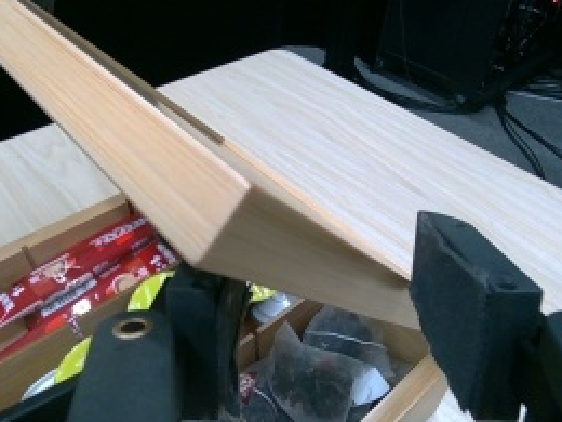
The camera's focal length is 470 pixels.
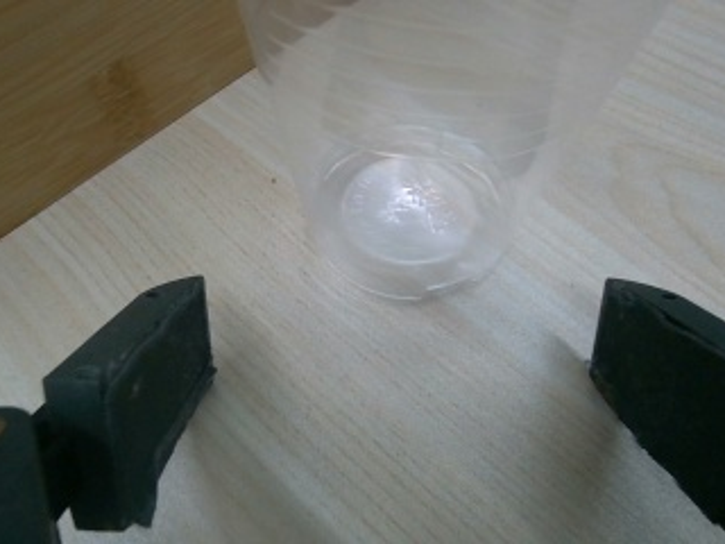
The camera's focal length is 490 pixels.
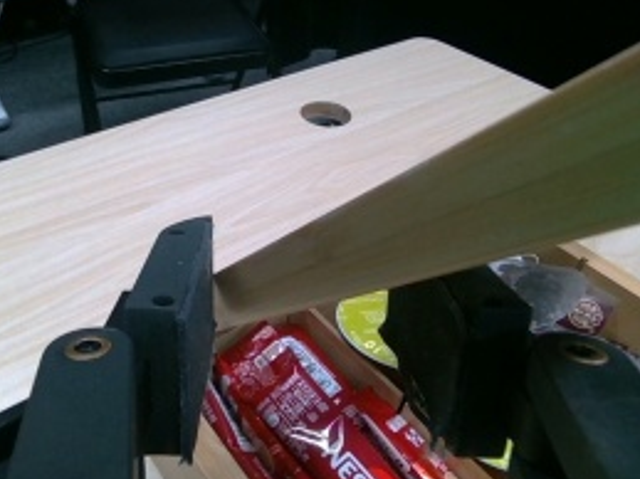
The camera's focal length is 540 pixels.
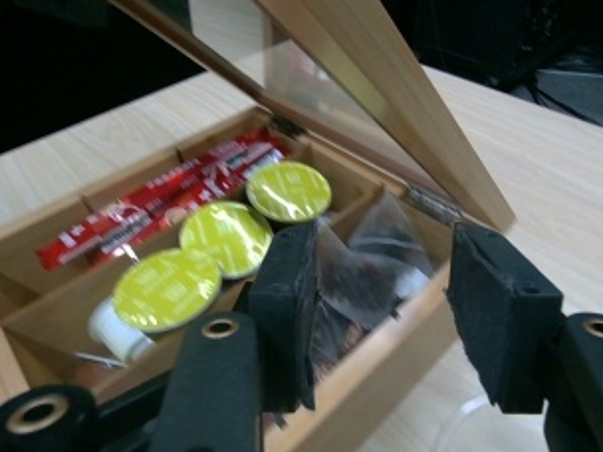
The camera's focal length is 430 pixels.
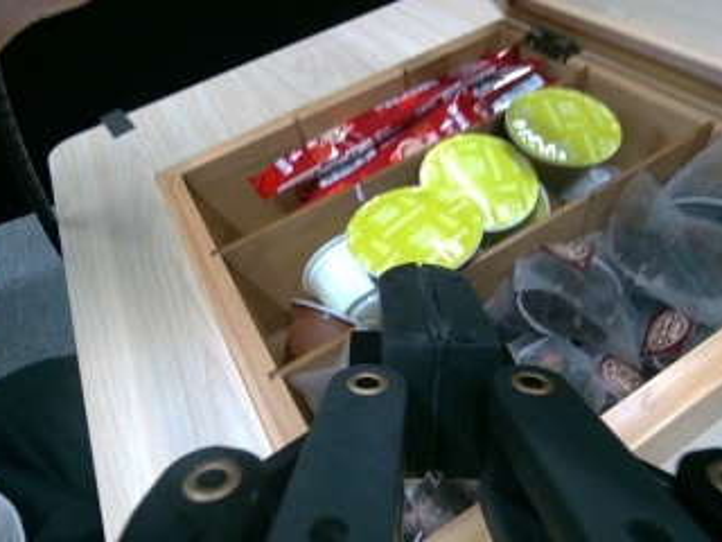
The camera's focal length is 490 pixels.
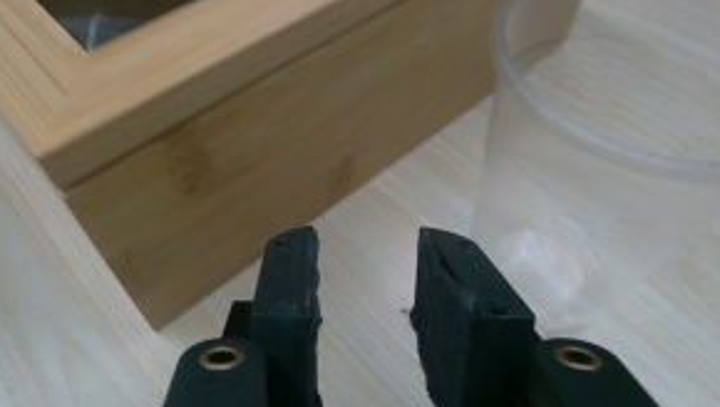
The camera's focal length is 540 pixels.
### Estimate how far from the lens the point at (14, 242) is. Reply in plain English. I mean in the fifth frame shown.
The point at (14, 242) sits about 144.3 centimeters away.

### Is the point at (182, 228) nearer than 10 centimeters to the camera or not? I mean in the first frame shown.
Yes.

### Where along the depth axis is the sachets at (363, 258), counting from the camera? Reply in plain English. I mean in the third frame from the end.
23.1 centimeters or so.

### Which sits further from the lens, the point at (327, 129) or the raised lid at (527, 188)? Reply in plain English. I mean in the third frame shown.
The point at (327, 129) is further away.

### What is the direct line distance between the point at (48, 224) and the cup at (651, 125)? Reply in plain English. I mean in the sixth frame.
~21.2 centimeters

